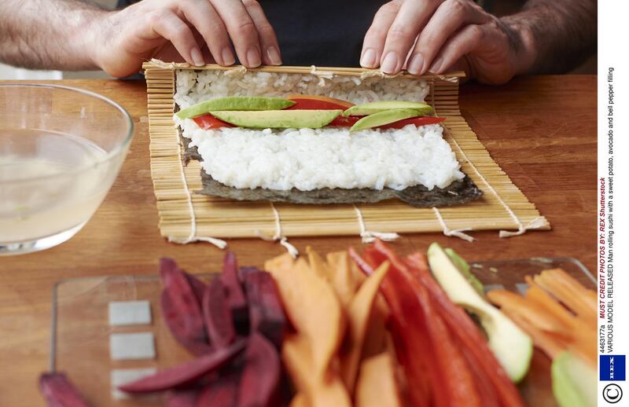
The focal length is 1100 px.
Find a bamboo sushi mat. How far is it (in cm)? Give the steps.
Position in the image: (325, 218)
Opposite edges: (152, 170), (533, 205)
Size in the image = sqrt((533 - 152)^2 + (205 - 170)^2) = 383 px
Actual size ≈ 26.9 cm
Distance = focal length * actual size / size in the image = 1100 * 26.9 / 383 = 77.3 cm
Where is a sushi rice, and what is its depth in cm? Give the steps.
Position in the image: (316, 145)
Opposite edges: (174, 119), (455, 157)
Size in the image = sqrt((455 - 174)^2 + (157 - 119)^2) = 284 px
Actual size ≈ 21.2 cm
Distance = focal length * actual size / size in the image = 1100 * 21.2 / 284 = 82.1 cm
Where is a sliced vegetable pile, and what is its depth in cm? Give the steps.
Position in the image: (307, 113)
Opposite edges: (177, 113), (441, 118)
Size in the image = sqrt((441 - 177)^2 + (118 - 113)^2) = 264 px
Actual size ≈ 20.9 cm
Distance = focal length * actual size / size in the image = 1100 * 20.9 / 264 = 87.1 cm
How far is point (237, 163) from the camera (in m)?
0.790
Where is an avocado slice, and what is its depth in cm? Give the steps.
Position in the image: (487, 315)
Opposite edges: (429, 247), (527, 370)
Size in the image = sqrt((527 - 429)^2 + (370 - 247)^2) = 157 px
Actual size ≈ 9.1 cm
Distance = focal length * actual size / size in the image = 1100 * 9.1 / 157 = 63.8 cm
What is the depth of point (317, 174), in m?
0.785
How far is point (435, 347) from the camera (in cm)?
60.8
